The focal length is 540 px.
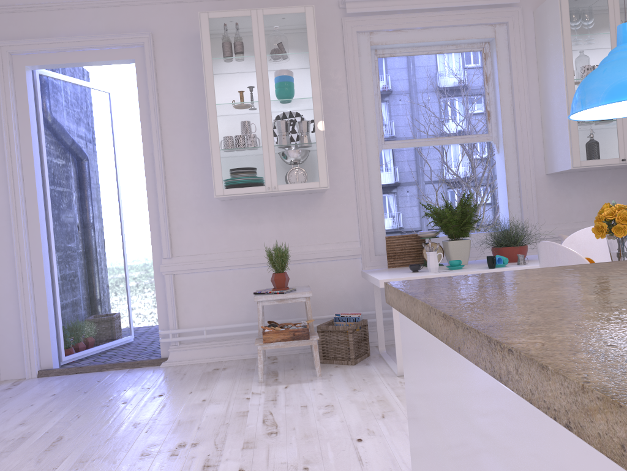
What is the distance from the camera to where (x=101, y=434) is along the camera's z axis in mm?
2798

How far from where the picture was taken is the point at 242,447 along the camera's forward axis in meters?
2.48

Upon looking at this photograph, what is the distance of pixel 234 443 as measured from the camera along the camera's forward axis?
253cm

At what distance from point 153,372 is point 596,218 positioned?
3.10 metres

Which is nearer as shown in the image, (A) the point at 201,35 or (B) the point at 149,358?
(A) the point at 201,35

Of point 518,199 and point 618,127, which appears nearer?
point 618,127

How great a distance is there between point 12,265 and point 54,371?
0.87 metres

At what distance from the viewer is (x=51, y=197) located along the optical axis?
444 cm

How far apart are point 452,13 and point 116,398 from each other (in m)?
3.75

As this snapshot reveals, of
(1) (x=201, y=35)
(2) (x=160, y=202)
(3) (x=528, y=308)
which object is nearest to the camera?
(3) (x=528, y=308)

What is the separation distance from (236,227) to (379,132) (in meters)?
1.39

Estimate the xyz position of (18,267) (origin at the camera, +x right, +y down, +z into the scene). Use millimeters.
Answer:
(-2236, 243, 4109)

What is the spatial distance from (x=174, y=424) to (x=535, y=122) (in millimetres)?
3506

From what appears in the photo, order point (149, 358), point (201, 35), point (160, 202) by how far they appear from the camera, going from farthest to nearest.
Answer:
point (149, 358) → point (160, 202) → point (201, 35)

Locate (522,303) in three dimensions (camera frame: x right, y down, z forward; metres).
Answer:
(0.30, 0.10, 0.78)

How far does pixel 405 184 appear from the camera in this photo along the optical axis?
25.3 ft

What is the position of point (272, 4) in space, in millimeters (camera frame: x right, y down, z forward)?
(-318, -1800, 4240)

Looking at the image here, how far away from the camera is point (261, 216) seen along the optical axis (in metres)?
4.26

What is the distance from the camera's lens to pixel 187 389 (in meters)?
3.48

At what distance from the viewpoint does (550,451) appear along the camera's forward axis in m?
0.47

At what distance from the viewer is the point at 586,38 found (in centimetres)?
399

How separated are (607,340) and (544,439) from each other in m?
0.12

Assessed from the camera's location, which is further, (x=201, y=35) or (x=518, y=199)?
(x=518, y=199)
